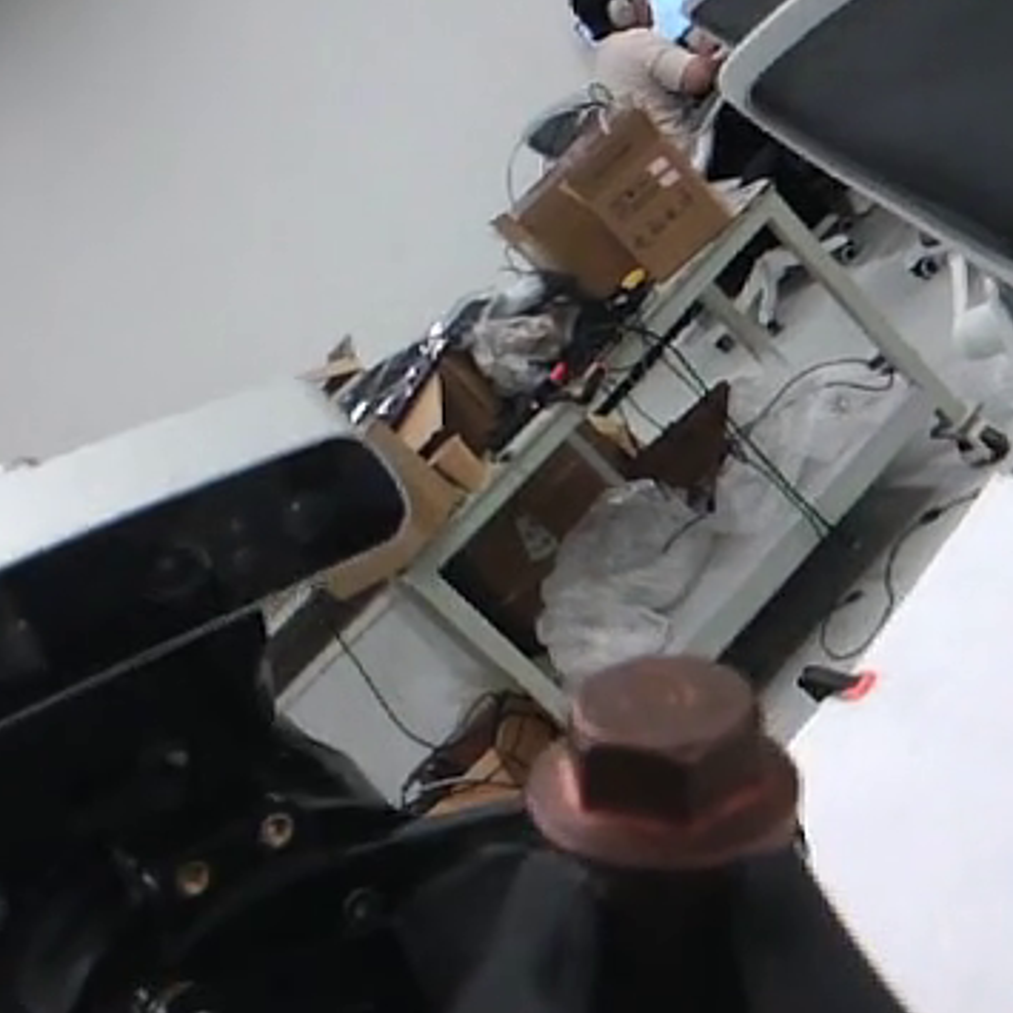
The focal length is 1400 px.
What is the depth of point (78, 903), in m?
0.208
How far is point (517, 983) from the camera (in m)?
0.090
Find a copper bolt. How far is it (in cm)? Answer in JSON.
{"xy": [666, 777], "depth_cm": 9.6}
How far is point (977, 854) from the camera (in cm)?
60.6
